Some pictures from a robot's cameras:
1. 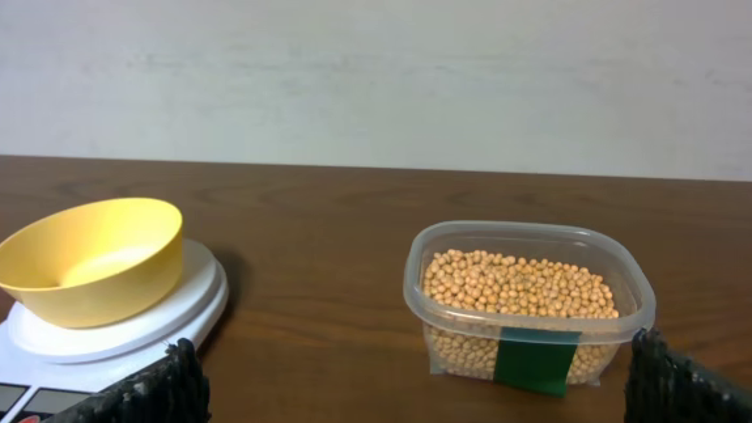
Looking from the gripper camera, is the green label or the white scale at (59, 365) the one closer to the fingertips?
green label
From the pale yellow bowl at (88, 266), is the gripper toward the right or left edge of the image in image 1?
right
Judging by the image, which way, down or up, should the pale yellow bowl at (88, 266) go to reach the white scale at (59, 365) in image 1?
down
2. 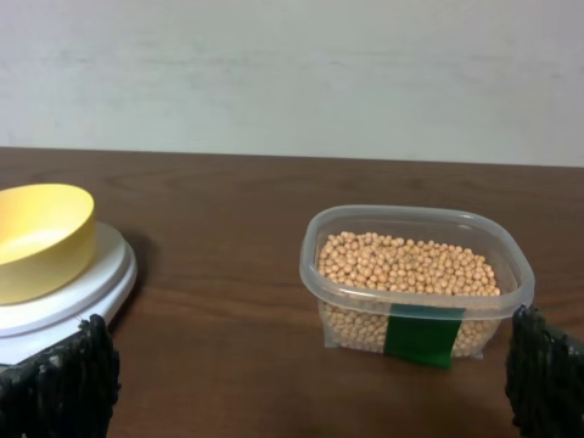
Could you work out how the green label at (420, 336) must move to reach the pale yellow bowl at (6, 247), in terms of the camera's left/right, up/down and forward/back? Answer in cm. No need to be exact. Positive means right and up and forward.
(-33, 6, 7)
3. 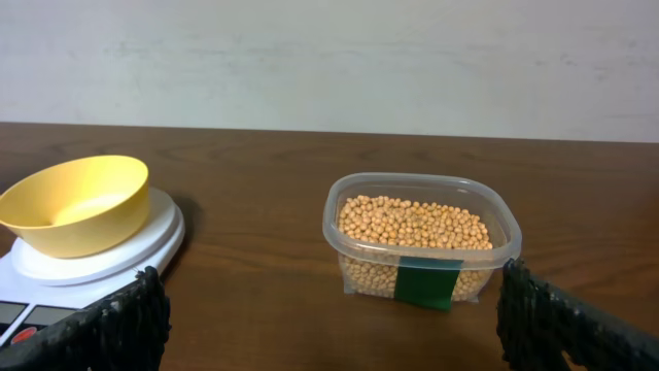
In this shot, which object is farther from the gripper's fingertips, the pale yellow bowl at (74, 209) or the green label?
pale yellow bowl
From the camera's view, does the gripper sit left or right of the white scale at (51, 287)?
right
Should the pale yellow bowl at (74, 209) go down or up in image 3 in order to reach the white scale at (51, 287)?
down
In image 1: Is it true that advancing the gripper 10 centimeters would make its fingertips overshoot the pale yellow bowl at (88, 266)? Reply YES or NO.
NO
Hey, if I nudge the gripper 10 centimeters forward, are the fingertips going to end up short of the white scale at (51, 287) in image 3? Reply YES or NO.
YES
